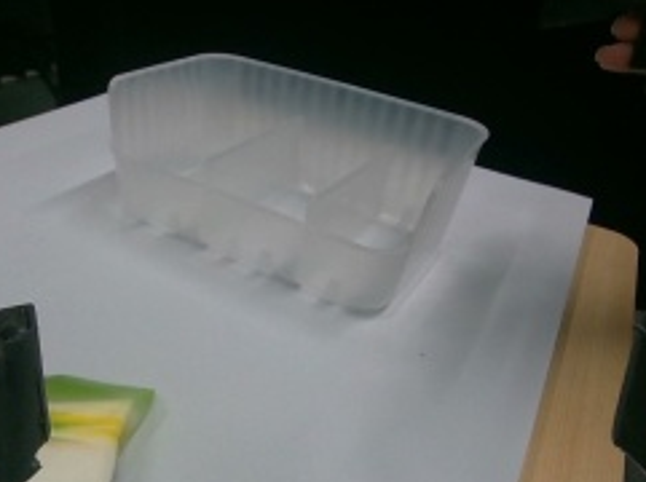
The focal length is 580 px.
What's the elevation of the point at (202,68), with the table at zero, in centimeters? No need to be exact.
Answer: 8 centimeters
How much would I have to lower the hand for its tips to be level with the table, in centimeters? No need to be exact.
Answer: 14 centimeters
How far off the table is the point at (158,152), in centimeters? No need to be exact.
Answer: 3 centimeters
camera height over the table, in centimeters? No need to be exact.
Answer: 22 centimeters
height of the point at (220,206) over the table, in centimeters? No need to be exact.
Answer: 4 centimeters
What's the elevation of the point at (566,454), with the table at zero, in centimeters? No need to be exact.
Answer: 0 centimeters
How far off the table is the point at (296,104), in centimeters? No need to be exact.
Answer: 7 centimeters
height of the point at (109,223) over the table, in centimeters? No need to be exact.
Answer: 0 centimeters
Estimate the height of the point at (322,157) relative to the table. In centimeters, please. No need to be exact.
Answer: 4 centimeters
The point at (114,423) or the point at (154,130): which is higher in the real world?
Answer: The point at (154,130)
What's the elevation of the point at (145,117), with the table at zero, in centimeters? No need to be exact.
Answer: 6 centimeters
